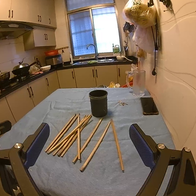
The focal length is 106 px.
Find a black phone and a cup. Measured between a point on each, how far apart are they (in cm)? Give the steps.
Black phone: pixel (149, 106), depth: about 45.7 cm
Cup: pixel (98, 103), depth: about 43.0 cm
Offset across the image: about 25.7 cm
Depth offset = 45.7 - 43.0 = 2.7 cm
Distance = sqrt(offset across the image^2 + depth offset^2) = sqrt(25.7^2 + 2.7^2) = 25.8 cm
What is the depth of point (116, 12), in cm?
164.7
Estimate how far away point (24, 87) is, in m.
1.16
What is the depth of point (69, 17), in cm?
198.8
